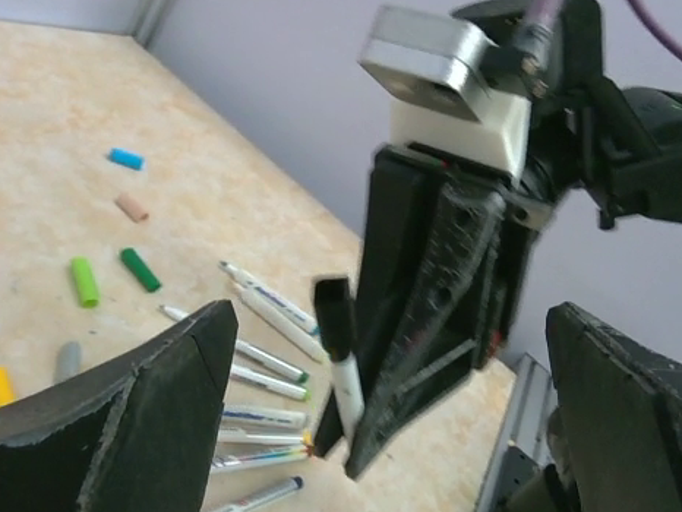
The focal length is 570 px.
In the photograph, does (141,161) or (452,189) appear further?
(141,161)

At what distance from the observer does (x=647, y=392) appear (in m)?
0.09

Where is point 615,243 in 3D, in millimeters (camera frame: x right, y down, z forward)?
(337, -15, 675)

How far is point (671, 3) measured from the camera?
1.903 ft

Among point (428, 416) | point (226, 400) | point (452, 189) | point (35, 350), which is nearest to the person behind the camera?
point (452, 189)

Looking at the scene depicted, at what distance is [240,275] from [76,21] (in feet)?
1.57

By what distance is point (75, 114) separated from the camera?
0.60 m

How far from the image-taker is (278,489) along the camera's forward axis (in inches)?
15.09

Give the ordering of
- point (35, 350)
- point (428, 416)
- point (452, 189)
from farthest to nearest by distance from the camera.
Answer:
point (428, 416)
point (35, 350)
point (452, 189)

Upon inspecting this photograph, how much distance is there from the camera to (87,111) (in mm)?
614

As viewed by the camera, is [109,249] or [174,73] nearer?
[109,249]

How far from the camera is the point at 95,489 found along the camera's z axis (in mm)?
82

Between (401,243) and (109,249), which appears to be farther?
(109,249)

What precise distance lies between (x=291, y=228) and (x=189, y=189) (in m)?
0.12

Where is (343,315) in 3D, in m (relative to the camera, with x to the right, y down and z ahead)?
(0.001, 0.019, 0.189)

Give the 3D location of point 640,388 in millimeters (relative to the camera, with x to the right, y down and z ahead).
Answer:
(48, 21, 88)

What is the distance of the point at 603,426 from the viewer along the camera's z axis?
0.10 meters

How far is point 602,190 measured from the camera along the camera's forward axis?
11.22 inches

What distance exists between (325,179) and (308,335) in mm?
335

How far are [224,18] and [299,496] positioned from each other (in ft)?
2.17

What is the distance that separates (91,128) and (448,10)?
1.399 ft

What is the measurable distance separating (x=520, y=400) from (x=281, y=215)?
1.165 feet

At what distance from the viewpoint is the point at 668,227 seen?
0.65 m
